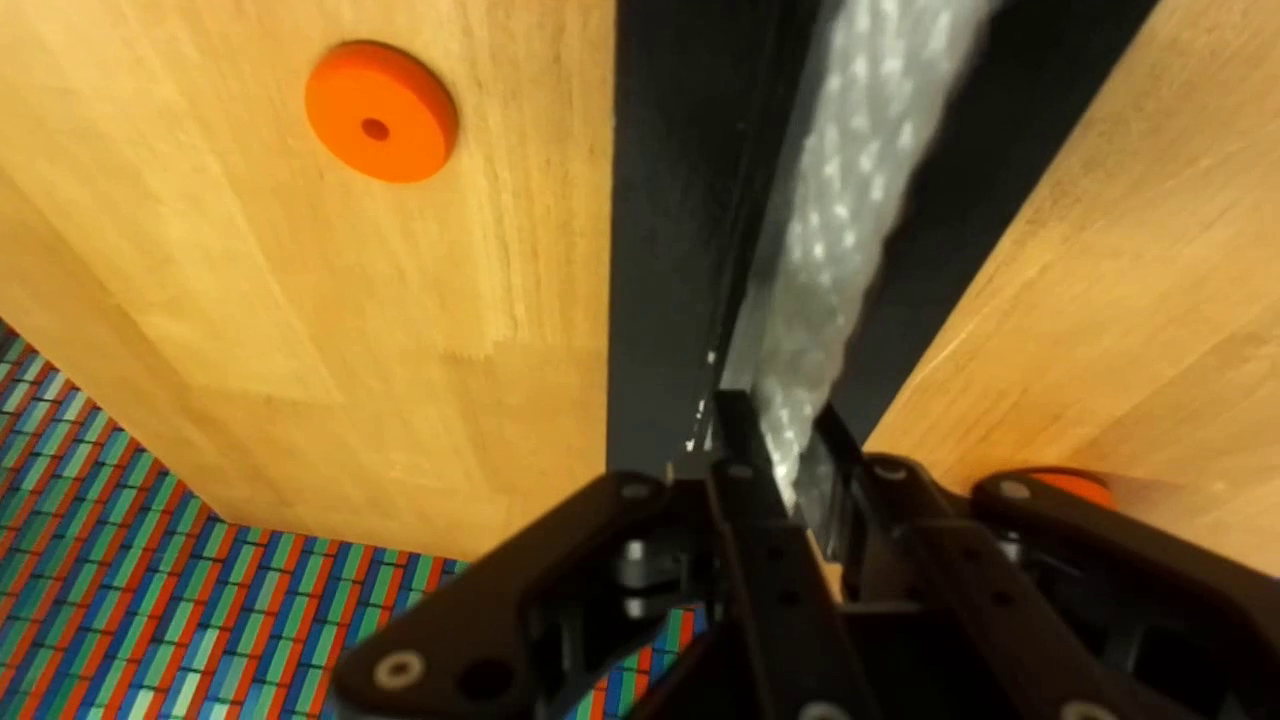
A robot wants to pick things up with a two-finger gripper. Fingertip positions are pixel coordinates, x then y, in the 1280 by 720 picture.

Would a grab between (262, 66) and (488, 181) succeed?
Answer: Yes

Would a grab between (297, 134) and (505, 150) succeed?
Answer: Yes

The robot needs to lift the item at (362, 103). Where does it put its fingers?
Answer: [[270, 40], [488, 169]]

